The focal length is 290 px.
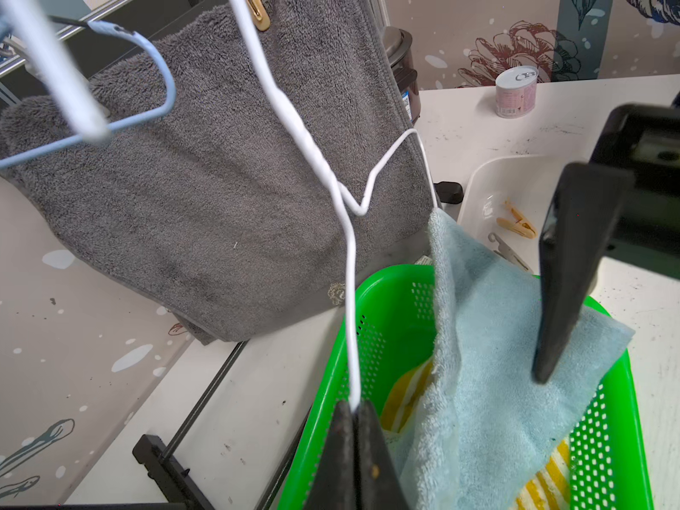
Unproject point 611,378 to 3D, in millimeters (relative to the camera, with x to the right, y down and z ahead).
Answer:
(228, 97, 231)

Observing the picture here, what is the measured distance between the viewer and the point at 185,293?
388 mm

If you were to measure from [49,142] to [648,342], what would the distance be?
2.028 feet

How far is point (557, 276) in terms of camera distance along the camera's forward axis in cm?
10.6

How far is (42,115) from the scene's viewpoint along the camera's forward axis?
0.820ft

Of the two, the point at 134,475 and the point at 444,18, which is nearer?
the point at 134,475

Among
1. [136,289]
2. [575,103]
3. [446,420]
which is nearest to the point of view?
[446,420]

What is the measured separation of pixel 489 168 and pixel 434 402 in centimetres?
40.3

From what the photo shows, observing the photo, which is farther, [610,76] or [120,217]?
[610,76]

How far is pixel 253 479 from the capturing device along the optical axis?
390 mm

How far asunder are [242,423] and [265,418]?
0.040 m

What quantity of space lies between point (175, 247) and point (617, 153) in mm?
386

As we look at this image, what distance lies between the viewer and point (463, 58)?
72.5cm

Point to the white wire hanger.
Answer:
[349,287]

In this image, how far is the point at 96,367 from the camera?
519 mm

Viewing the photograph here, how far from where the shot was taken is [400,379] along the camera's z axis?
1.170 ft

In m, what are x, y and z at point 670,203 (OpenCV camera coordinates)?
(0.143, -0.021, 0.117)

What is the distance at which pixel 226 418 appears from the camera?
18.00 inches
